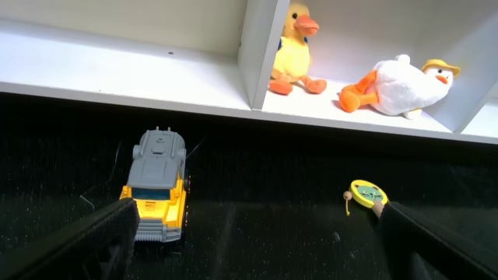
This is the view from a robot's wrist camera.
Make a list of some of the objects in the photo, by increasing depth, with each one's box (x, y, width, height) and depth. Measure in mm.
1. yellow gray toy truck: [120, 127, 68, 116]; 213 mm
2. white shelf: [0, 21, 251, 93]; 295 mm
3. white duck plush toy: [339, 54, 121, 65]; 339 mm
4. yellow rattle drum toy: [343, 180, 45, 35]; 342 mm
5. yellow duck plush toy: [269, 3, 58, 92]; 357 mm
6. white shelf: [462, 98, 36, 40]; 462 mm

